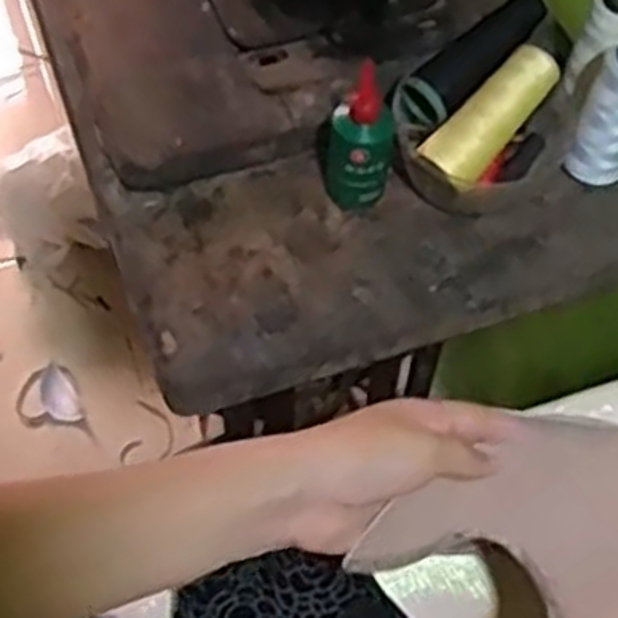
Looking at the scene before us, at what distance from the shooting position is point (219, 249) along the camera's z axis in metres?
0.73

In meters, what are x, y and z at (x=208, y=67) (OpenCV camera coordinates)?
(-0.075, -0.179, 0.786)

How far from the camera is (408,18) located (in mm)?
821

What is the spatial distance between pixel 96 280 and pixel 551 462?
110.1 cm

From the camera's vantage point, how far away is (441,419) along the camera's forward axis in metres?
0.51

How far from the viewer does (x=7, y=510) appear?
41.9 cm

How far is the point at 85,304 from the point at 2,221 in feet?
0.55

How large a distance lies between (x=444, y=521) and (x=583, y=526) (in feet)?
0.22

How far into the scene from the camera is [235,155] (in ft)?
2.49

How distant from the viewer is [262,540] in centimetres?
46.1

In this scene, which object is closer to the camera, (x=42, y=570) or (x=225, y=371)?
(x=42, y=570)

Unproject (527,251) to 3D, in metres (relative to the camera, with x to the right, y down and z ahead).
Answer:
(0.150, -0.039, 0.735)

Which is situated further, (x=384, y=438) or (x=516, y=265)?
(x=516, y=265)

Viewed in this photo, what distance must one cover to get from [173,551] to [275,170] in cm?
37.5

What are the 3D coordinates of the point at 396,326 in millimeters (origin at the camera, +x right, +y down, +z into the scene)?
(58, 12, 709)

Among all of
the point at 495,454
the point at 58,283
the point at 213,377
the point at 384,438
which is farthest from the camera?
the point at 58,283

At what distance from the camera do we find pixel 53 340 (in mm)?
1493

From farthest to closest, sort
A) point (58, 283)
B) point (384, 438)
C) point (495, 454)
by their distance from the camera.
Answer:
point (58, 283)
point (495, 454)
point (384, 438)

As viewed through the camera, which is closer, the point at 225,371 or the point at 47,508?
the point at 47,508

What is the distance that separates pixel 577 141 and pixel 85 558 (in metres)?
0.46

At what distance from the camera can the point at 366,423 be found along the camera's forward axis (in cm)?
48.2

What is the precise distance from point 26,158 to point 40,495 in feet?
3.72

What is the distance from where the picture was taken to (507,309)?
2.379ft
